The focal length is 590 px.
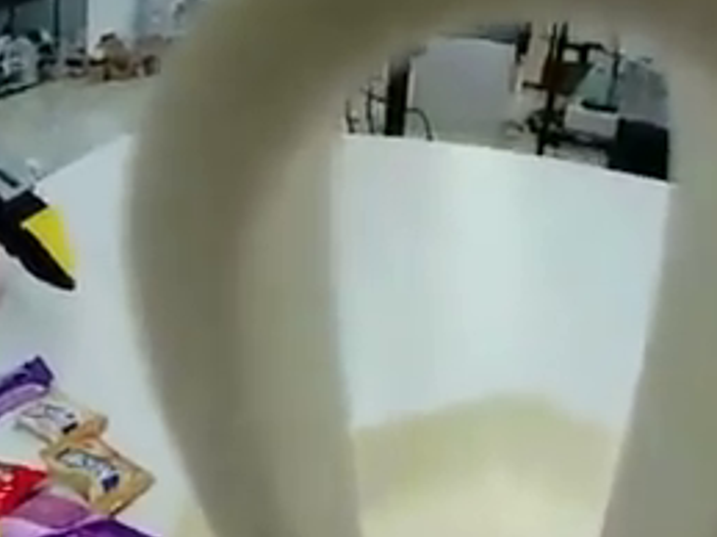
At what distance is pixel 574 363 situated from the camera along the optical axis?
0.877 feet

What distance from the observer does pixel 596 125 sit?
3.75 meters

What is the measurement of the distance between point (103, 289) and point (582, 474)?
0.27m

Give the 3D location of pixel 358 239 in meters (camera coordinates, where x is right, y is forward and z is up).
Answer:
(0.000, 0.386, 0.019)

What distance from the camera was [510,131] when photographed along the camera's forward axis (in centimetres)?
400.2

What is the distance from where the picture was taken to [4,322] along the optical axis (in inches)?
11.31

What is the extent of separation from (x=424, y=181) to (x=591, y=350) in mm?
269

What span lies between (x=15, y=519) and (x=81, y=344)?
0.412ft

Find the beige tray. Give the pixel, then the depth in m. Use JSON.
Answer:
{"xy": [496, 496], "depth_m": 0.178}

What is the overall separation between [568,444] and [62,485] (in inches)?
7.07

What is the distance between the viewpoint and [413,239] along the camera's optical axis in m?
0.39

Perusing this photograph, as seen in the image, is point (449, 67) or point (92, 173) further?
point (449, 67)

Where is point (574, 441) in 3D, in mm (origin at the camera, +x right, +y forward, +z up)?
(73, 181, -57)

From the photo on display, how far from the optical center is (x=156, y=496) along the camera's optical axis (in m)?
0.18

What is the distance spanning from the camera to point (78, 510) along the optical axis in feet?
0.54

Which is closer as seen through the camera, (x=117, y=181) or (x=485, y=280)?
(x=485, y=280)

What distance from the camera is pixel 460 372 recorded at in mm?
256

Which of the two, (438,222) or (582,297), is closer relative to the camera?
(582,297)
